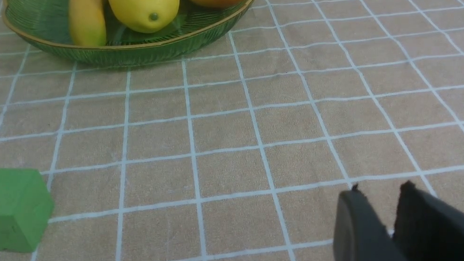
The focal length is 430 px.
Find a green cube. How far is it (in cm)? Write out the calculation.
Location: (4, 209)
Edges: (1, 250), (6, 168)
Apparent span = sqrt((6 - 1)**2 + (250 - 168)**2) = 82 px
Real span ~ 4.7 cm
Depth = focal length * real span / apparent span = 430 * 4.7 / 82 = 24.6 cm
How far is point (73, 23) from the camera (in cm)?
36.0
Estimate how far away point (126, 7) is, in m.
0.352
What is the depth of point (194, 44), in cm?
35.2
